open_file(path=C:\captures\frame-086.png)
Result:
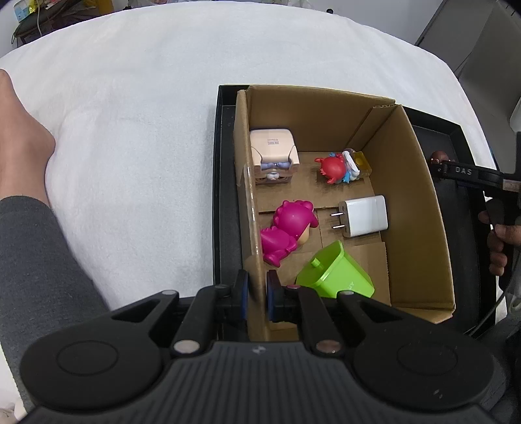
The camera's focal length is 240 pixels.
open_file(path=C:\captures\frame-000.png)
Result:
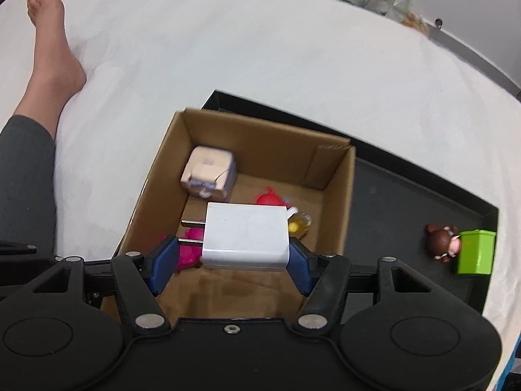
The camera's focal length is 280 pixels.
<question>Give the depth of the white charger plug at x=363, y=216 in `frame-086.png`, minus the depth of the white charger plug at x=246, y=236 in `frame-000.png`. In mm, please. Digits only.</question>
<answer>98</answer>
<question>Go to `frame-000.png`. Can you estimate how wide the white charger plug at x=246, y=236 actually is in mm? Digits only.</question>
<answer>42</answer>
